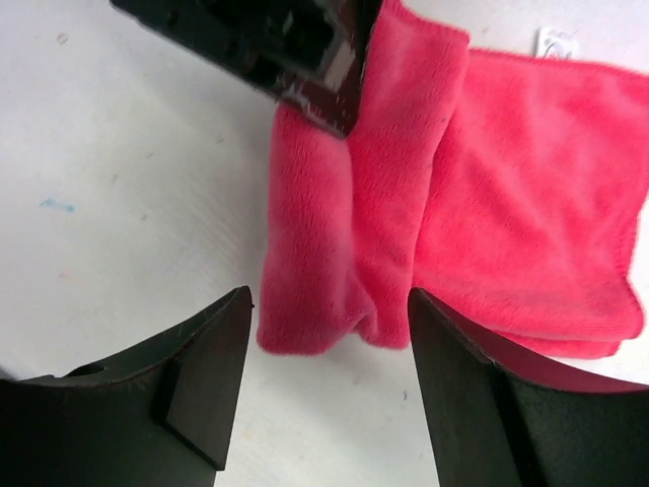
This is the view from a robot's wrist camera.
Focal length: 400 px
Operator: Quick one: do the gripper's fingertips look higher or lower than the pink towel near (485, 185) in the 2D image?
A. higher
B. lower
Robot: B.
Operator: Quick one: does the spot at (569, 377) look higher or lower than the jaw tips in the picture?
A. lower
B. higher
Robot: A.
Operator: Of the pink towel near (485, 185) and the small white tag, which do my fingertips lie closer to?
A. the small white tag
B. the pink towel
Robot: B.
